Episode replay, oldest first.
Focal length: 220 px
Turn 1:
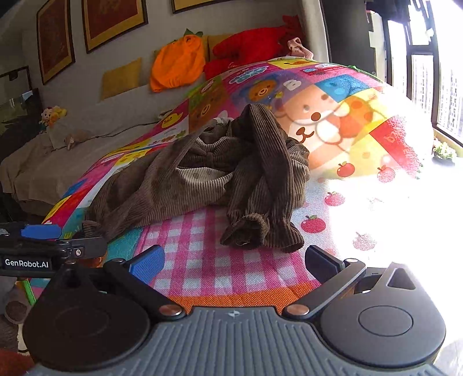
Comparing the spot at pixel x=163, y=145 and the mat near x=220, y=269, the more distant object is the spot at pixel x=163, y=145.
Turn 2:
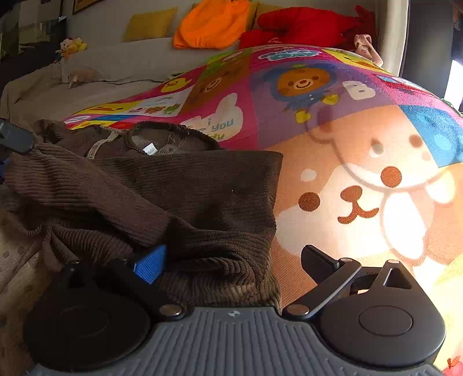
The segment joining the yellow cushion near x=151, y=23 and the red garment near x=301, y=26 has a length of 99.6 cm.
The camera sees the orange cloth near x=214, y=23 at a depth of 78.5 cm.
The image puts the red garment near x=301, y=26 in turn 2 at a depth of 56.3 cm.
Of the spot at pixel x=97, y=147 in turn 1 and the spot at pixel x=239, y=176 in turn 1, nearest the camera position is the spot at pixel x=239, y=176 in turn 1.
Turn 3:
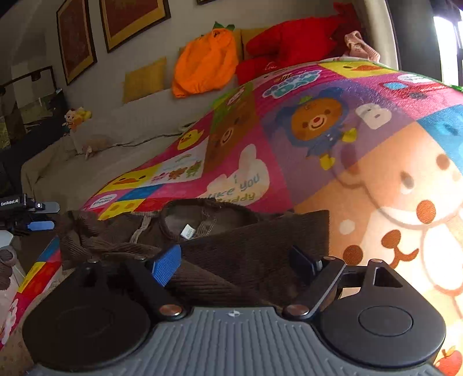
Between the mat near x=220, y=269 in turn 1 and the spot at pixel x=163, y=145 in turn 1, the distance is 49.0 cm.
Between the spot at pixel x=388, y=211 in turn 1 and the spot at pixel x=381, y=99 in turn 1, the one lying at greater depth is the spot at pixel x=381, y=99 in turn 1.
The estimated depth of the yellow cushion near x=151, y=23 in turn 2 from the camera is 96.2 cm.
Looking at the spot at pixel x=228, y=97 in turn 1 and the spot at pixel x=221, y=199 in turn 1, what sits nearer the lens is the spot at pixel x=221, y=199 in turn 1.
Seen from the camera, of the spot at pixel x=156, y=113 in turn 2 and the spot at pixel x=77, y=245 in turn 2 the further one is the spot at pixel x=156, y=113 in turn 2.
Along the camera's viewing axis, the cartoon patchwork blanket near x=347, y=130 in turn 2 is 20.6 cm out.
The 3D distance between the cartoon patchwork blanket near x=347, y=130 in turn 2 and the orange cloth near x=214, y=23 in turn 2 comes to 97.8 cm.
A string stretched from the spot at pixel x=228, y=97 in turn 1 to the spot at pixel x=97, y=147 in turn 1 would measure 88.1 cm.
